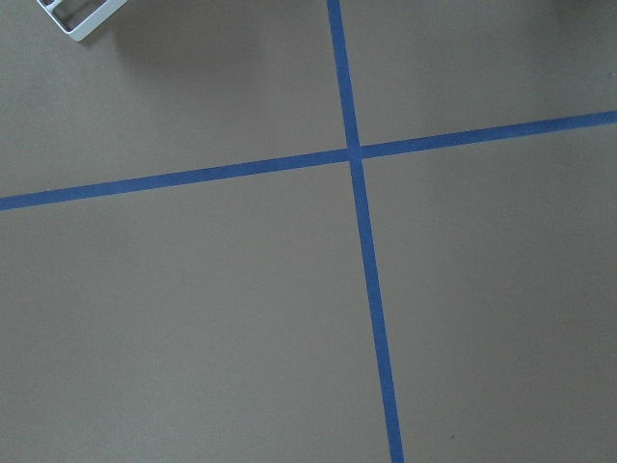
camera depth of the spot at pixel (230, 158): 35 cm
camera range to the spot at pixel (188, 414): 35 cm
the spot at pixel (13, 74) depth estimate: 35 cm
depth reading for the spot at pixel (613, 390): 34 cm
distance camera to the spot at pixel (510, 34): 35 cm
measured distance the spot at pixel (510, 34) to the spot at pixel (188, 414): 39 cm
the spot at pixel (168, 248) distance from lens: 35 cm
